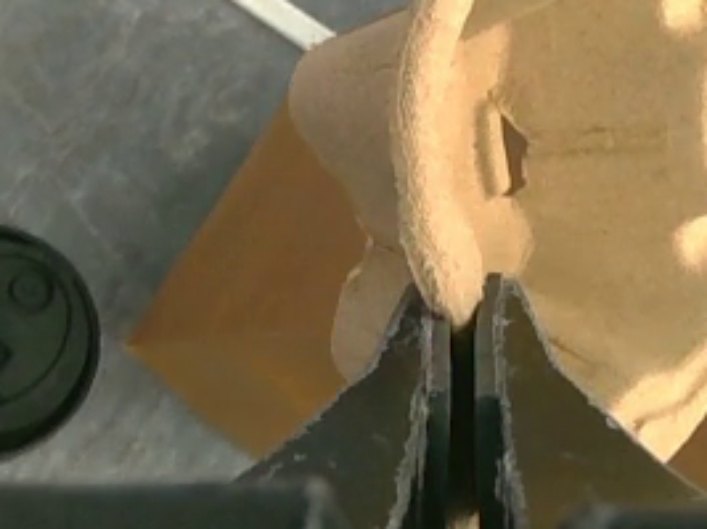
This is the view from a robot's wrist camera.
**Question:** Tell me how far into the scene the point at column 6, row 64 sits, measured from the camera.
A. 28.2 cm
B. 54.4 cm
**Answer:** B

**Question:** Find the depth of the point at column 602, row 247.
A. 10.8 cm
B. 6.0 cm
C. 19.7 cm
**Answer:** C

**Question:** What distance separates the point at column 152, row 458 from the camera?
A. 27.4 cm
B. 14.3 cm
C. 7.5 cm
D. 52.4 cm
**Answer:** D

**Question:** Tell me: the point at column 88, row 416 or the point at column 687, row 382, which is nearer the camera?
A. the point at column 88, row 416
B. the point at column 687, row 382
**Answer:** B

**Question:** Under 30 cm from the camera, the point at column 522, row 120?
A. No
B. Yes
**Answer:** B

**Question:** Could you tell me how far apart the point at column 152, row 458 and the point at column 88, row 416 really are?
A. 1.7 cm
B. 16.4 cm
C. 7.8 cm
D. 3.7 cm
**Answer:** D

